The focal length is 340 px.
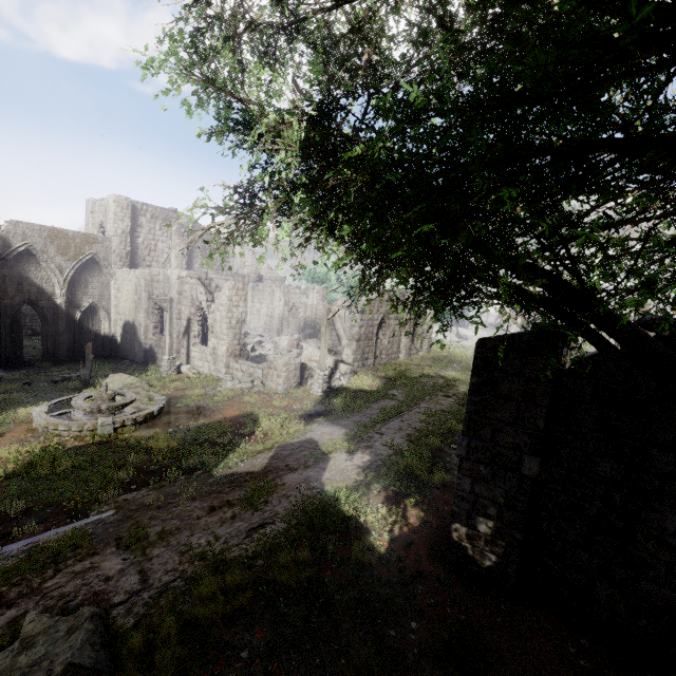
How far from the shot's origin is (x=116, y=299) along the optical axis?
28.5 meters

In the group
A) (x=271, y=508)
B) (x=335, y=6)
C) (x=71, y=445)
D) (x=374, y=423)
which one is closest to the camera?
(x=335, y=6)

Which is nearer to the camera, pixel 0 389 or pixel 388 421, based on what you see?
pixel 388 421

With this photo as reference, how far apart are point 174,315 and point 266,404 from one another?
11.5m

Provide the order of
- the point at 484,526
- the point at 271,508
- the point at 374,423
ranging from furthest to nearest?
the point at 374,423 → the point at 271,508 → the point at 484,526

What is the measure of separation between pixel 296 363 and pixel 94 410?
8.79m

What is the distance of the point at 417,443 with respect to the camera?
12.0 m

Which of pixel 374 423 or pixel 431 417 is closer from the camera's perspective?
pixel 374 423

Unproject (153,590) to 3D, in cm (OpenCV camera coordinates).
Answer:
(-314, 431, 575)

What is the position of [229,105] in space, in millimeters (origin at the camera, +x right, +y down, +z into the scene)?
(-1248, -2685, 3896)

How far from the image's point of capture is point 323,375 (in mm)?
17328

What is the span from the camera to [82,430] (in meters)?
11.3

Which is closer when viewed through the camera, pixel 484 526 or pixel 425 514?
pixel 484 526

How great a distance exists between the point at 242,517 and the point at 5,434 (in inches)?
381

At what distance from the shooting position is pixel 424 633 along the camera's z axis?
17.2 feet

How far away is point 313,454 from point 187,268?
28.8 m

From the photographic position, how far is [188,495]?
8297mm

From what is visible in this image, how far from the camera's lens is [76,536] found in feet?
22.4

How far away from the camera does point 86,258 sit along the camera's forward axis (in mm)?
26266

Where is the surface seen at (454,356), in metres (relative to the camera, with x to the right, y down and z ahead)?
(10.57, 1.67, 30.61)

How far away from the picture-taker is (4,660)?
4.44 metres

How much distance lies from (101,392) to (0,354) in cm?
1645

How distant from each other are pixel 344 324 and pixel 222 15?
27781 mm
